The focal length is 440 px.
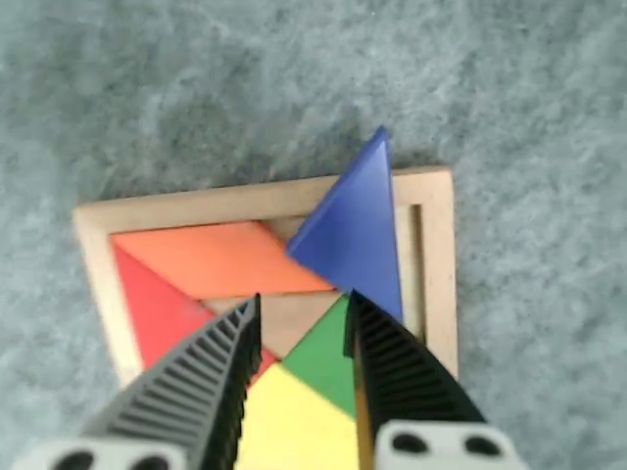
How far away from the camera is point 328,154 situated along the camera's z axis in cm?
14.1

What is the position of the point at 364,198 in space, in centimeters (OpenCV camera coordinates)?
(1.8, -0.9, 12.8)

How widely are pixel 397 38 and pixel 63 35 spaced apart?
0.322 ft

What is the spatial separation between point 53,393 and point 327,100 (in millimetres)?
168

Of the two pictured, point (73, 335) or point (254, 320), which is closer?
point (254, 320)

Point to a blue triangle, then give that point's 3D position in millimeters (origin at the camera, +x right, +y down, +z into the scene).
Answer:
(352, 219), at (14, -3, 131)

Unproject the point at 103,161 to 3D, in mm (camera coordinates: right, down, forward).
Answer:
(-66, -23, 148)

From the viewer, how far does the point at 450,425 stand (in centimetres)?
7.8

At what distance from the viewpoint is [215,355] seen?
9.8cm

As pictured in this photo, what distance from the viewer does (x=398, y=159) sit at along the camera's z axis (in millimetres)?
140

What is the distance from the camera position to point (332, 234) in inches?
5.23

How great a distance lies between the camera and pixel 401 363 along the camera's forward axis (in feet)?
0.31

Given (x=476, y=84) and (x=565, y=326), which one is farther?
(x=565, y=326)

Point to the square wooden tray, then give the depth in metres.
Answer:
(244, 195), 0.140 metres

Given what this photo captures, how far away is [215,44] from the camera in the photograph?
13.2 cm

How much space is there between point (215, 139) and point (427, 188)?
68 millimetres

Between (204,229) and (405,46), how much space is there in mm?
82

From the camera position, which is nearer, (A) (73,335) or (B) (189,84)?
(B) (189,84)

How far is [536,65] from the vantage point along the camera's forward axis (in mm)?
127
